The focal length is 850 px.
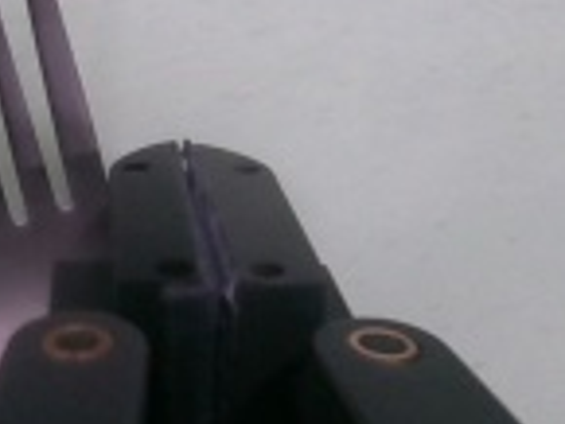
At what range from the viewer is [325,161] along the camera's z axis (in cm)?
11.7

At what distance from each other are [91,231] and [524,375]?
0.063 m

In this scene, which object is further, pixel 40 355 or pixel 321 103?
pixel 321 103

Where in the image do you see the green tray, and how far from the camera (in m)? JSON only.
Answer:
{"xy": [563, 68], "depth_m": 0.131}

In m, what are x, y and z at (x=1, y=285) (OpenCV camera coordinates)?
(-0.034, 0.009, 0.098)

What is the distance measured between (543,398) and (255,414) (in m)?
0.053

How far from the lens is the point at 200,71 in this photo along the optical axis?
11.3cm

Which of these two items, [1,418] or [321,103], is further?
[321,103]

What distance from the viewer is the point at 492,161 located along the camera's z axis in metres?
0.125

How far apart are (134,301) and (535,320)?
2.54 inches

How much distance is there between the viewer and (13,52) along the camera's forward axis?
0.105 meters

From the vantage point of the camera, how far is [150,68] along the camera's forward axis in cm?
11.1

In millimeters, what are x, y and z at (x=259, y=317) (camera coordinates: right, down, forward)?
(-2, 10, 82)

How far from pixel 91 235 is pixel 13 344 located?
0.081ft

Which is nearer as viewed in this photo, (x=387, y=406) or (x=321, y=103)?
(x=387, y=406)

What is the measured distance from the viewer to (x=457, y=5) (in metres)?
0.127

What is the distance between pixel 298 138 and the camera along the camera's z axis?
11.6 cm

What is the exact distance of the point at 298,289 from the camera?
0.269 ft
